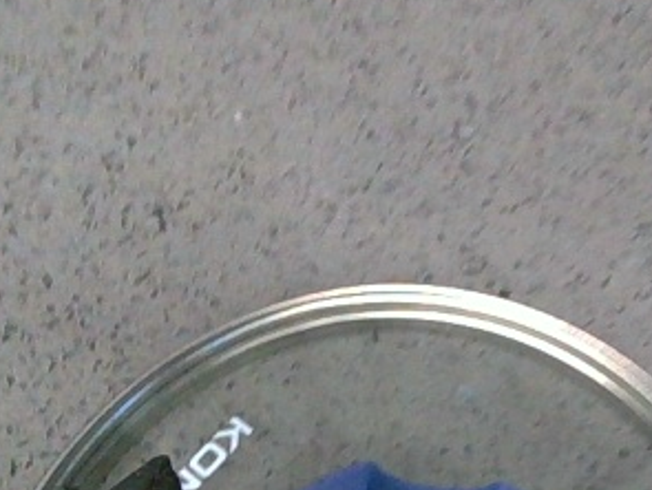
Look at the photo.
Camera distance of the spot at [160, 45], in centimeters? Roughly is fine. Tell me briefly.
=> Its depth is about 27 centimeters.
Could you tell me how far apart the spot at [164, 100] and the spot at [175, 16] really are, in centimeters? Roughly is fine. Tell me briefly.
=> 3 centimeters or so.
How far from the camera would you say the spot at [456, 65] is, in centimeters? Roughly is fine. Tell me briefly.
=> The camera is 26 centimeters from the spot at [456, 65].
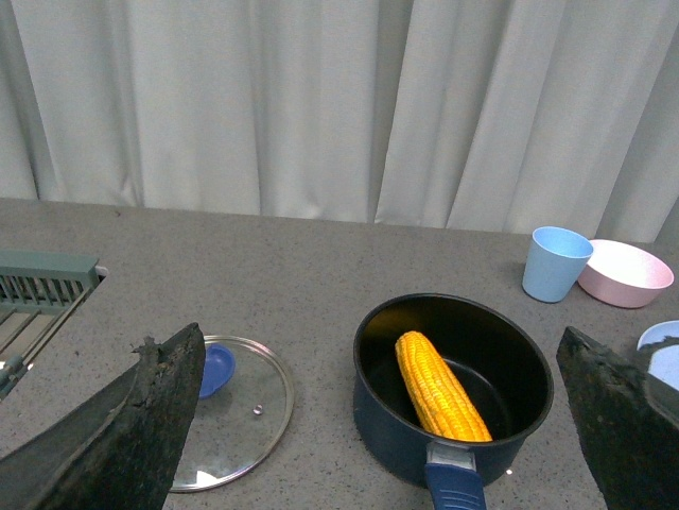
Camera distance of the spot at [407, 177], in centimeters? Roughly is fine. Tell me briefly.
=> Its depth is about 68 centimeters.
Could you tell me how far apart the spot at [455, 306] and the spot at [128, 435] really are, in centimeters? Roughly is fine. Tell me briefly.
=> 39 centimeters or so.
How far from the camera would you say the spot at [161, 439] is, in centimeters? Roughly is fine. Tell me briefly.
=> The camera is 8 centimeters from the spot at [161, 439].
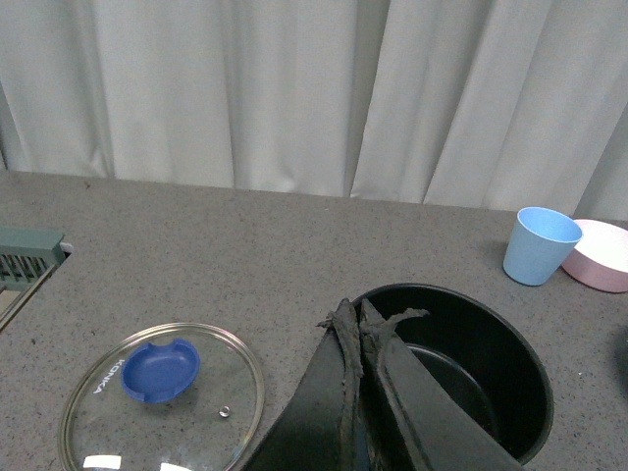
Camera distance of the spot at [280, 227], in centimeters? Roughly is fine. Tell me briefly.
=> Its depth is about 58 centimeters.
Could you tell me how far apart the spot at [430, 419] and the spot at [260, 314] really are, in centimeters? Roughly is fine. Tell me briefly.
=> 39 centimeters or so.
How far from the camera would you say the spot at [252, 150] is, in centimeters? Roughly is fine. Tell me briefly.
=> The camera is 63 centimeters from the spot at [252, 150].
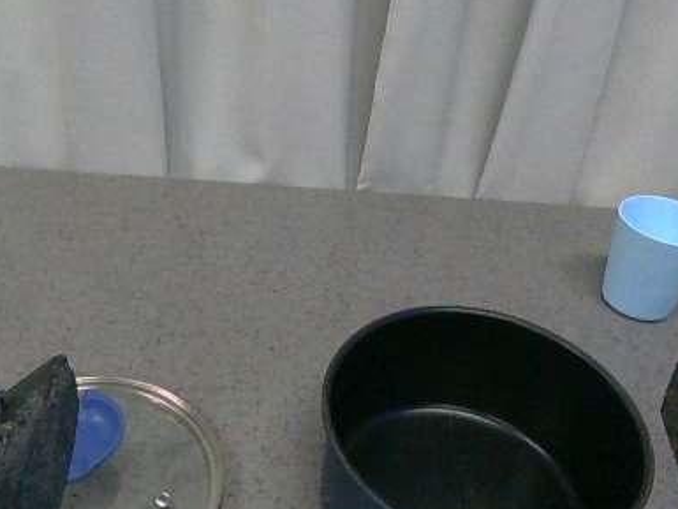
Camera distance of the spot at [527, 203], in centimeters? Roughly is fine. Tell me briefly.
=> Its depth is about 75 centimeters.
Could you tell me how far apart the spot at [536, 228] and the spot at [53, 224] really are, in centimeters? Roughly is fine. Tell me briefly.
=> 46 centimeters or so.
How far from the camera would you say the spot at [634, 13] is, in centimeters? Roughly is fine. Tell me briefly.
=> The camera is 65 centimeters from the spot at [634, 13].
